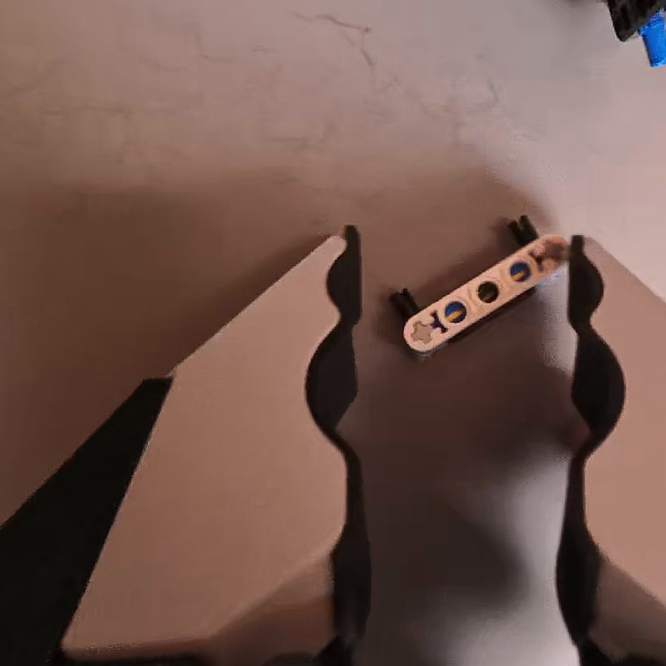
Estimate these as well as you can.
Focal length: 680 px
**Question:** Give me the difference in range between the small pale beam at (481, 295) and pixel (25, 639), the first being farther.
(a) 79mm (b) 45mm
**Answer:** a

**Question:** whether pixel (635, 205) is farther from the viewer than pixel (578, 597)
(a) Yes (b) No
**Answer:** a

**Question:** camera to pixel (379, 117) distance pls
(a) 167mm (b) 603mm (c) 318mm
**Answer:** a

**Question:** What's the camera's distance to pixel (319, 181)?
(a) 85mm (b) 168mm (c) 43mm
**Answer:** b

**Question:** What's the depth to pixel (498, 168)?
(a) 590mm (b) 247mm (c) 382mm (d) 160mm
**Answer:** d

